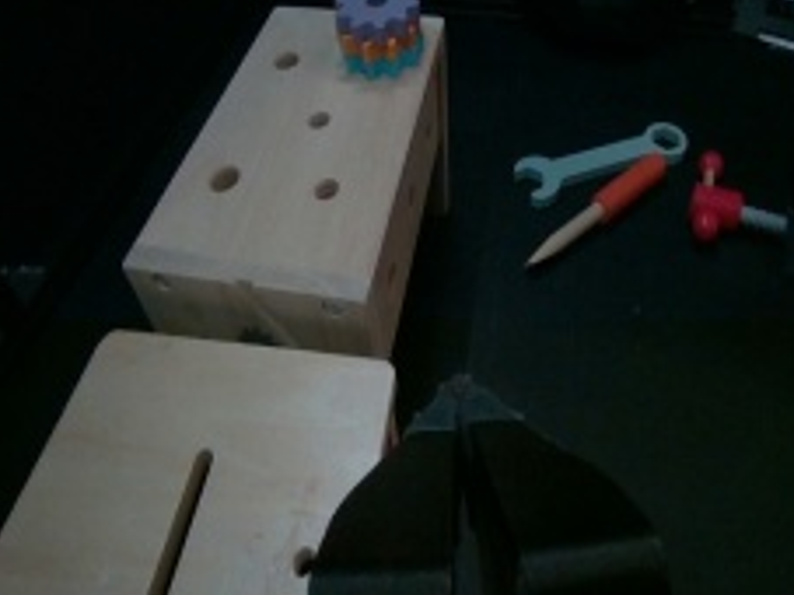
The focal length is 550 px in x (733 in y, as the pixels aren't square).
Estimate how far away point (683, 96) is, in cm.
40.0
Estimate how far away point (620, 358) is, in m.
0.293
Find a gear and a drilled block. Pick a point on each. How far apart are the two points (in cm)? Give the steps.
Gear: pixel (376, 12), depth ≈ 25.2 cm
Drilled block: pixel (295, 169), depth ≈ 23.7 cm
Gap in the image plane ≈ 6.7 cm
Depth gap = 25.2 − 23.7 = 1.5 cm
Distance = √(gap in the image plane² + depth gap²) = √(6.7² + 1.5²) = 6.9 cm
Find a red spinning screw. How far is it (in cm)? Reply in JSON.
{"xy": [718, 204], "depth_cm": 32.9}
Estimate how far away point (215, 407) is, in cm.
20.0
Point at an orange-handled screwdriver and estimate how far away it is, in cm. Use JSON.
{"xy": [631, 190], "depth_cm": 34.1}
